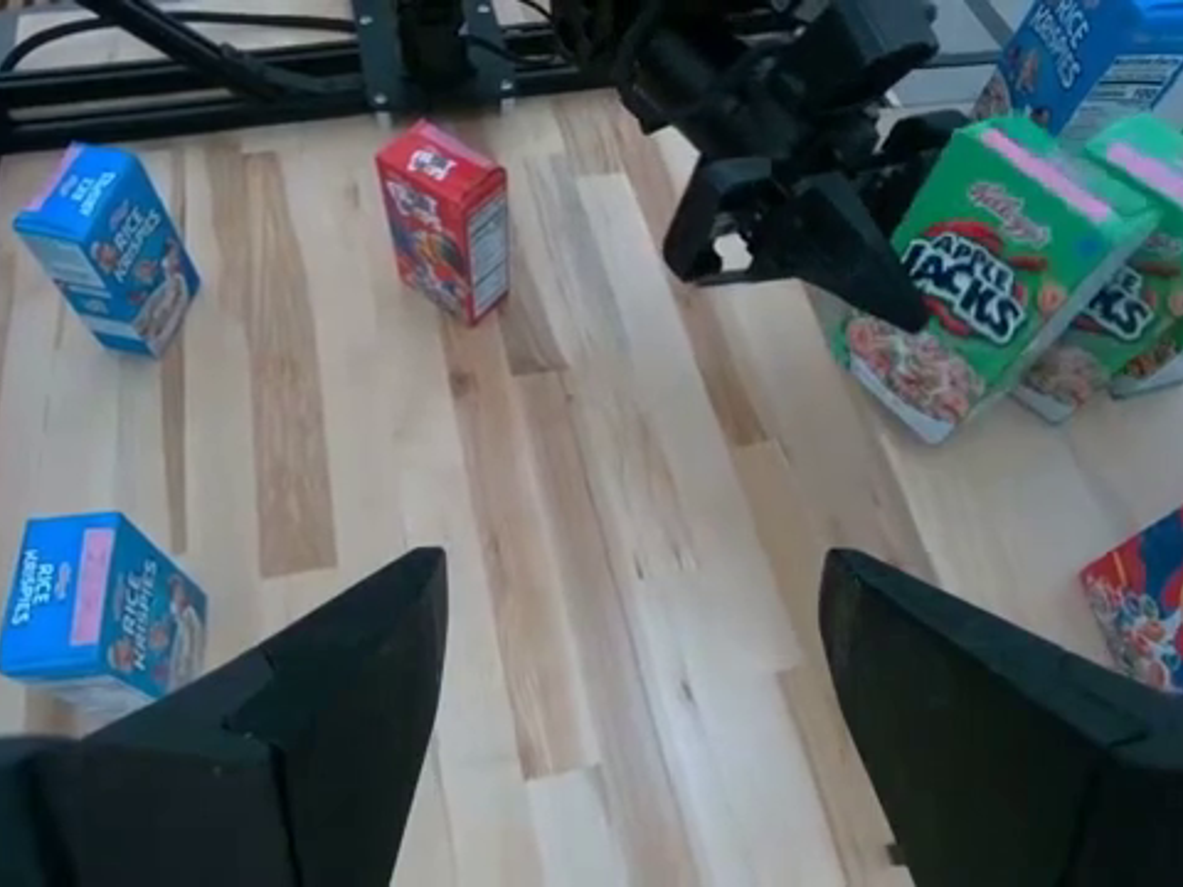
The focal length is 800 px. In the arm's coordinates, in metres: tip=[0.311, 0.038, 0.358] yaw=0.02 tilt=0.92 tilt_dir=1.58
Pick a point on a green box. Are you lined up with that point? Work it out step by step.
Green box: at (1024, 230)
Going straight down, the gripper lands at: (578, 853)
Error right in the picture ~ 0.162 m
Error up in the picture ~ 0.185 m
Picture right, in the arm's axes = (cos(yaw), sin(yaw)) = (cos(0.02), sin(0.02)) = (1.000, 0.020)
Picture up, in the arm's axes = (-sin(yaw), cos(yaw)) = (-0.020, 1.000)
Move = error right * picture right + error up * picture up = 0.162 * (1.000, 0.020) + 0.185 * (-0.020, 1.000) = (0.158, 0.188) m
Target = tip + move = (0.311, 0.038) + (0.158, 0.188) = (0.469, 0.226) m
Distance to move = sqrt(0.158**2 + 0.188**2) = 0.246 m
Lined up (within 0.02 m)? 0.246 >= 0.02, so no
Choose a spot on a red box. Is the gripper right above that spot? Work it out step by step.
Red box: at (442, 183)
Going straight down, the gripper lands at: (578, 853)
Error right in the picture ~ -0.084 m
Error up in the picture ~ 0.354 m
Picture right, in the arm's axes = (cos(yaw), sin(yaw)) = (cos(0.02), sin(0.02)) = (1.000, 0.020)
Picture up, in the arm's axes = (-sin(yaw), cos(yaw)) = (-0.020, 1.000)
Move = error right * picture right + error up * picture up = -0.084 * (1.000, 0.020) + 0.354 * (-0.020, 1.000) = (-0.091, 0.352) m
Target = tip + move = (0.311, 0.038) + (-0.091, 0.352) = (0.220, 0.390) m
Distance to move = sqrt((-0.091)**2 + 0.352**2) = 0.364 m
Lined up (within 0.02 m)? 0.364 >= 0.02, so no
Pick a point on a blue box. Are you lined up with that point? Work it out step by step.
Blue box: at (1100, 52)
Going straight down, the gripper lands at: (578, 853)
Error right in the picture ~ 0.244 m
Error up in the picture ~ 0.315 m
Picture right, in the arm's axes = (cos(yaw), sin(yaw)) = (cos(0.02), sin(0.02)) = (1.000, 0.020)
Picture up, in the arm's axes = (-sin(yaw), cos(yaw)) = (-0.020, 1.000)
Move = error right * picture right + error up * picture up = 0.244 * (1.000, 0.020) + 0.315 * (-0.020, 1.000) = (0.238, 0.320) m
Target = tip + move = (0.311, 0.038) + (0.238, 0.320) = (0.549, 0.358) m
Distance to move = sqrt(0.238**2 + 0.320**2) = 0.399 m
Lined up (within 0.02 m)? 0.399 >= 0.02, so no
